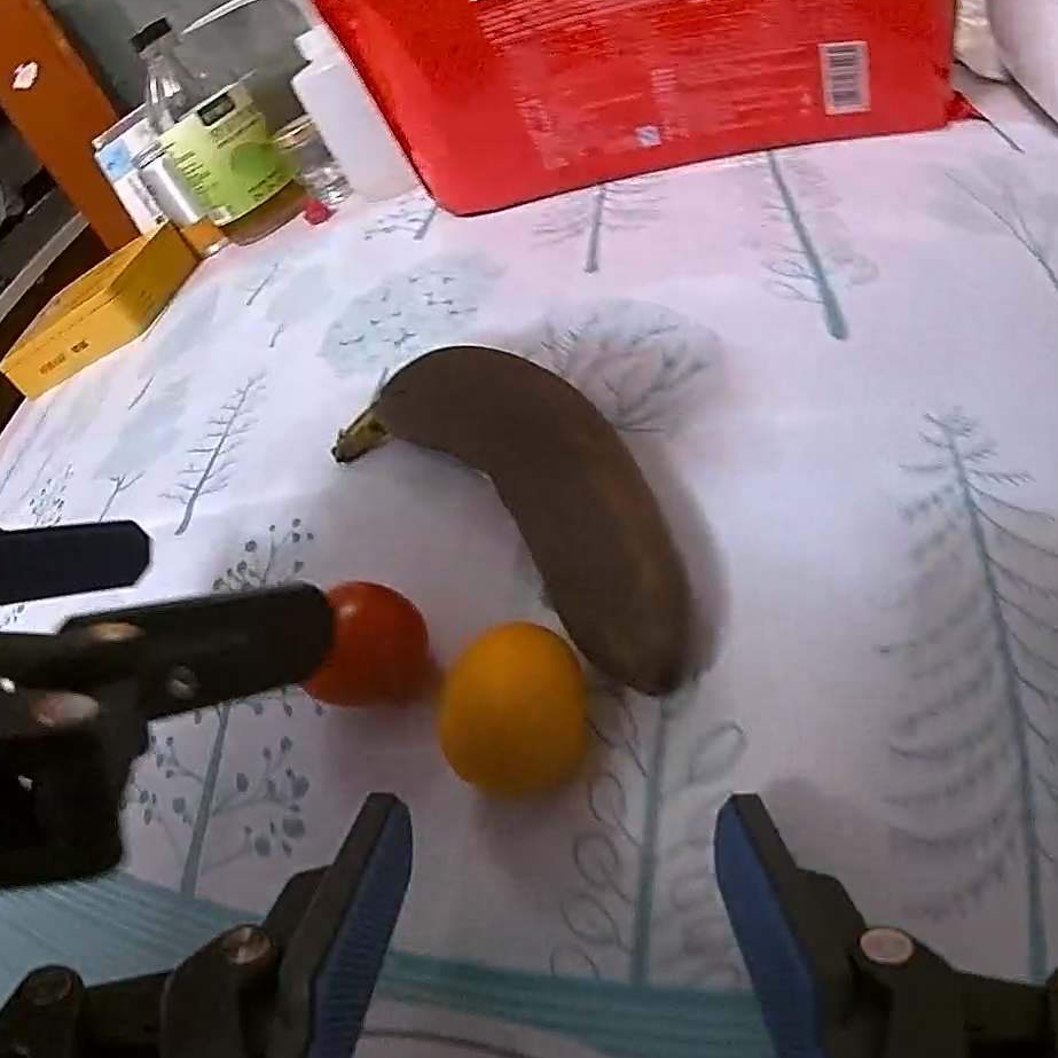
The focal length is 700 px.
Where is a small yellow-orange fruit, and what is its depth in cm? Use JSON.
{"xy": [515, 706], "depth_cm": 13.4}
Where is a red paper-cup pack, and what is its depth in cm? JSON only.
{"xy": [652, 33], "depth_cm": 21.3}
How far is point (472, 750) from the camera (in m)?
0.136
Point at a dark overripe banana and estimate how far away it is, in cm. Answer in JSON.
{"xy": [561, 515], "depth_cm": 15.5}
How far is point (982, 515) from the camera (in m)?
0.149
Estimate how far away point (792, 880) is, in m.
0.091
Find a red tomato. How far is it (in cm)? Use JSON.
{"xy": [374, 643], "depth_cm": 15.8}
